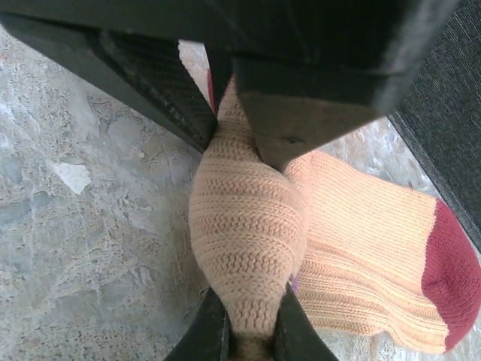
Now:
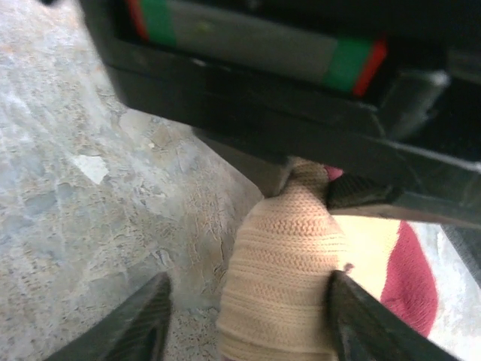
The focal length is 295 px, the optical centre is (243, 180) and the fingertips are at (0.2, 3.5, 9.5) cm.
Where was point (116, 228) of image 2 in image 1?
[93, 241]
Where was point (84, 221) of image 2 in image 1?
[58, 232]
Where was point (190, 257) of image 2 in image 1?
[174, 277]
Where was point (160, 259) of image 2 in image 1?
[139, 277]
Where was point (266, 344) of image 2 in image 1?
out of view
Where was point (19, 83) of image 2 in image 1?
[6, 89]
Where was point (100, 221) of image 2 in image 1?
[76, 233]
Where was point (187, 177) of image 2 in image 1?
[178, 189]
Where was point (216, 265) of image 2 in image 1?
[202, 287]
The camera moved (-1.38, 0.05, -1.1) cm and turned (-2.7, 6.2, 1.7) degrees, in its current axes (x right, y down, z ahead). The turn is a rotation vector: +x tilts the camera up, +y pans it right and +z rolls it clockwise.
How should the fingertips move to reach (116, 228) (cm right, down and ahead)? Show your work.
Same point in image 1: (93, 241)
Lens distortion: small
Corrected for the turn = (93, 241) rotated by (2.7, -6.2, -1.7) degrees = (54, 235)
Disparity in x = 54 - 116 = -62 px
Pixels from centre = 54 - 243 = -189 px
Depth = (focal length × move right - pixels from centre × move ahead) / disparity = (295 × (-1.38) - (-189) × (-1.1)) / (-62) = (-407.1 - 207.9) / (-62) = -615 / (-62) = 9.9 cm
Right of the camera = (x - centre x) × depth / focal length = (116 - 243) × 9.9 / 295 = -4.3 cm
Down from the camera = (y - centre y) × depth / focal length = (228 - 180) × 9.9 / 295 = 1.6 cm
From the fingertips = (right, down, depth) - fingertips = (-4.3, 1.6, 9.9) - (0.2, 3.5, 9.5) = (-4.5, -1.9, 0.4) cm
If I closed now, would that point be between the fingertips? maybe
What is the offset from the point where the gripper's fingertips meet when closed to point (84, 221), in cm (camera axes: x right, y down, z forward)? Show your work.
Same point in image 1: (58, 232)
Lens distortion: small
Corrected for the turn = (58, 232) rotated by (2.7, -6.2, -1.7) degrees = (13, 228)
Disparity in x = 13 - 84 = -71 px
Pixels from centre = 13 - 243 = -230 px
Depth = (focal length × move right - pixels from centre × move ahead) / disparity = (295 × (-1.38) - (-230) × (-1.1)) / (-71) = (-407.1 - 253) / (-71) = -660.1 / (-71) = 9.3 cm
Right of the camera = (x - centre x) × depth / focal length = (84 - 243) × 9.3 / 295 = -5.0 cm
Down from the camera = (y - centre y) × depth / focal length = (221 - 180) × 9.3 / 295 = 1.3 cm
From the fingertips = (right, down, depth) - fingertips = (-5.0, 1.3, 9.3) - (0.2, 3.5, 9.5) = (-5.2, -2.2, -0.2) cm
If I closed now, would that point be between the fingertips? no
